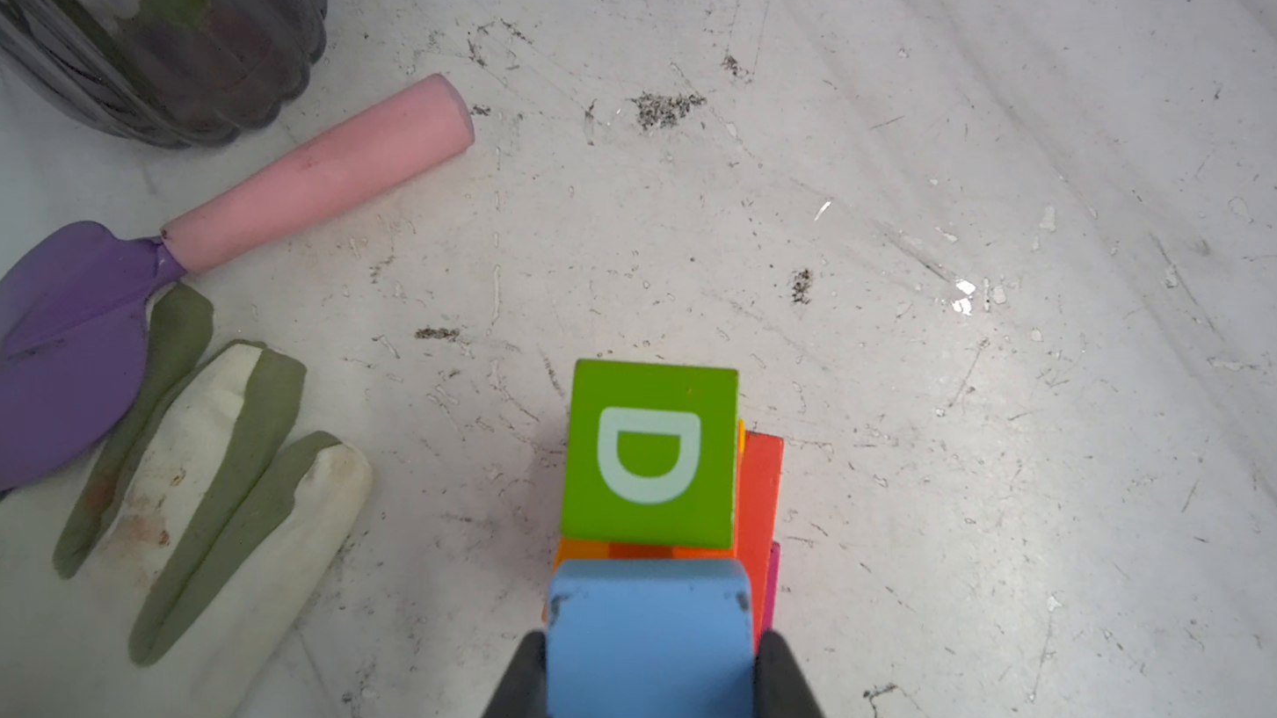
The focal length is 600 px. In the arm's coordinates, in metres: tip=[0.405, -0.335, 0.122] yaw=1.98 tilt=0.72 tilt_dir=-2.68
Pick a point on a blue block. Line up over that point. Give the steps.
Blue block: at (650, 623)
Where the gripper would land: (651, 676)
Gap right in the picture ≈ 0.000 m
Gap up in the picture ≈ 0.009 m
Picture right, in the arm's axes = (cos(yaw), sin(yaw)) = (cos(1.98), sin(1.98)) = (-0.398, 0.917)
Picture up, in the arm's axes = (-sin(yaw), cos(yaw)) = (-0.917, -0.398)
Move = gap right × picture right + gap up × picture up = 0.000 × (-0.398, 0.917) + 0.009 × (-0.917, -0.398) = (-0.008, -0.004) m
Target = tip + move = (0.405, -0.335) + (-0.008, -0.004) = (0.397, -0.339) m
Distance to move = √((-0.008)² + (-0.004)²) = 0.009 m
Already lined up (within 0.02 m)? 0.009 < 0.02, so yes
